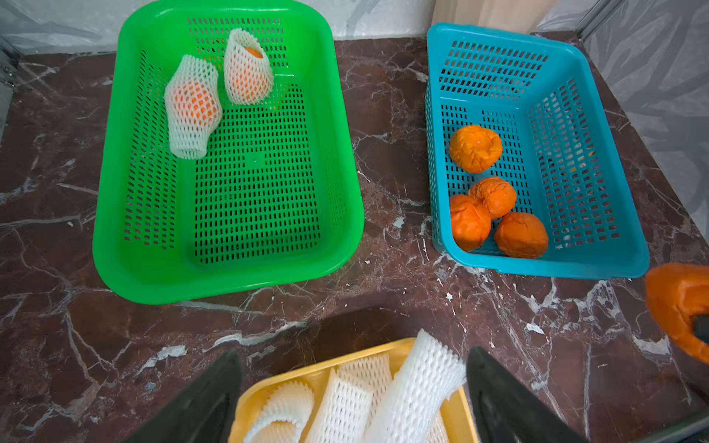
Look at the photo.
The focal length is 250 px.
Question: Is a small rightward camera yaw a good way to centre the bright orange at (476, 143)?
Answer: Yes.

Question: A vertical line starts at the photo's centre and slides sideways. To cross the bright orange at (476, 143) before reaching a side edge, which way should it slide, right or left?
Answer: Right.

